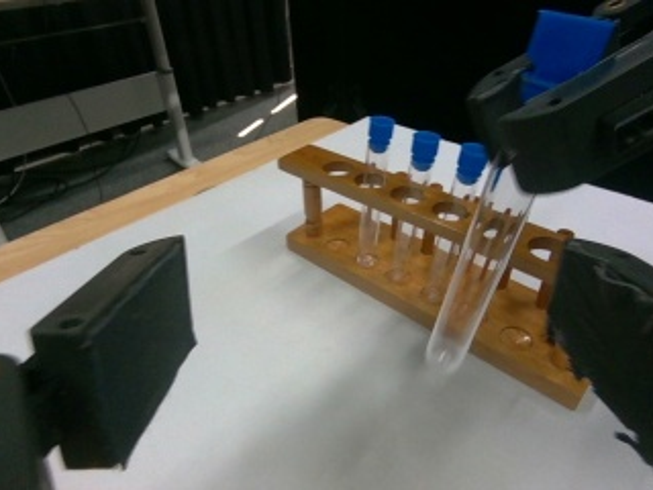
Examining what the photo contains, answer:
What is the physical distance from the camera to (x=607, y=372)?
0.244ft

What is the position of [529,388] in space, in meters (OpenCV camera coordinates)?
(0.121, 0.086, 0.263)

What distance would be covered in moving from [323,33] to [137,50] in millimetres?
1032

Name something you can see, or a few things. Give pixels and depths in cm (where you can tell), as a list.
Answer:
- wooden rack (427,258): 34.2 cm
- test tube (482,268)

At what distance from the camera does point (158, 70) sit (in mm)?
1636

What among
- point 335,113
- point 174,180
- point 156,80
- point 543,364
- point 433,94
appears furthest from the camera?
point 156,80

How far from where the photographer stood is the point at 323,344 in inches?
11.70

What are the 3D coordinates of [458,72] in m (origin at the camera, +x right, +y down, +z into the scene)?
(0.319, -0.418, 1.071)

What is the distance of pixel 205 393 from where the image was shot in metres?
0.271

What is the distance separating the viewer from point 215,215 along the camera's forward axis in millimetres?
431

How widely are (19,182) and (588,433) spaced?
7.001 ft

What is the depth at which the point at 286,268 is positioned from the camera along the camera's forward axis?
1.189ft

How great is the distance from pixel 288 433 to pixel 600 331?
206mm

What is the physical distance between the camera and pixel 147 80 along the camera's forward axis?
1663mm

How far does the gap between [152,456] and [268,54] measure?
2543 mm

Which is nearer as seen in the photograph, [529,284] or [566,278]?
[566,278]

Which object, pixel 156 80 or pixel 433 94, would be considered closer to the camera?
pixel 433 94

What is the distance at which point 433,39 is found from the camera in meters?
1.089
